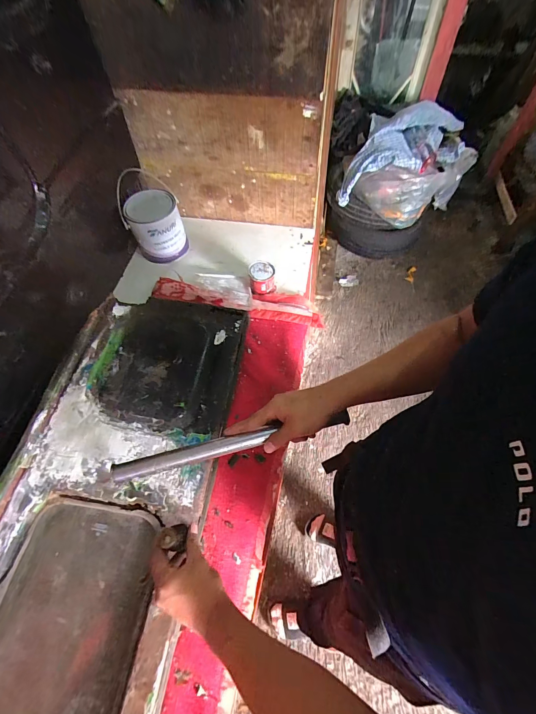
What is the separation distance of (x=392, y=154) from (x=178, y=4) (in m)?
1.093

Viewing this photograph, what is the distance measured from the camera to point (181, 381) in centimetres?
70.4

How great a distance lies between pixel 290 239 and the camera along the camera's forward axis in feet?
3.328

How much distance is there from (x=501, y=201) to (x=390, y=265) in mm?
813

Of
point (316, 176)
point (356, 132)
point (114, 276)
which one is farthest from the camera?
point (356, 132)

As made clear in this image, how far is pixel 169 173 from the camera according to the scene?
94.1 cm

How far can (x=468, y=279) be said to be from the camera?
1.787 metres

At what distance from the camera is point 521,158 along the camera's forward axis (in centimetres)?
162.6

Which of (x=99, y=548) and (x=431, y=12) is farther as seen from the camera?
(x=431, y=12)

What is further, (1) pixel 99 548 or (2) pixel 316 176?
(2) pixel 316 176

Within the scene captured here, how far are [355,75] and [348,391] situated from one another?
2492 millimetres

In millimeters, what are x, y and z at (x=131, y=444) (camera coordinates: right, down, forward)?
(-274, 176, 635)

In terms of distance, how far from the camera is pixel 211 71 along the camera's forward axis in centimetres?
76.7

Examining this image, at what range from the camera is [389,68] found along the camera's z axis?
1923mm

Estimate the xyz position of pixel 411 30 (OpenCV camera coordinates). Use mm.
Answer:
(812, -1853, 1793)

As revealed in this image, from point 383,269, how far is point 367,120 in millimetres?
748

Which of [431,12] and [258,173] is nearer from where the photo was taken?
[258,173]

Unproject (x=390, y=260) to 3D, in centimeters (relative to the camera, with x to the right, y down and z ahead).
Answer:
(72.8, -57.7, 188.0)

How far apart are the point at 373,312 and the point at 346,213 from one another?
54.3cm

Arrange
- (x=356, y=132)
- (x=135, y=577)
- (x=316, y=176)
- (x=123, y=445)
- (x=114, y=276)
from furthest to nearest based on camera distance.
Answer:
(x=356, y=132)
(x=114, y=276)
(x=316, y=176)
(x=123, y=445)
(x=135, y=577)

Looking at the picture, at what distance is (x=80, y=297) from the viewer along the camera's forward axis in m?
0.772

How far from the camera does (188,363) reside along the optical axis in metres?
0.725

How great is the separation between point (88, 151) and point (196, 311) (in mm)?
585
